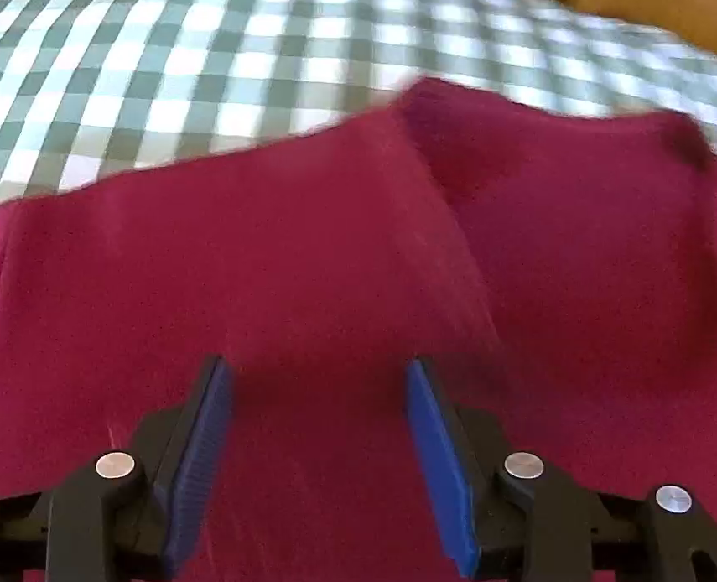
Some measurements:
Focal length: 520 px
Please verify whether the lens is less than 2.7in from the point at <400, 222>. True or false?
false
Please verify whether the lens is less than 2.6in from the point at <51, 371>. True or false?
false
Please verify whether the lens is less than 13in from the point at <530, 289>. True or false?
true
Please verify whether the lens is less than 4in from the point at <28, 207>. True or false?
false
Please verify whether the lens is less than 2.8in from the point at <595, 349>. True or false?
false
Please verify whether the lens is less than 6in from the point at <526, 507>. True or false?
true
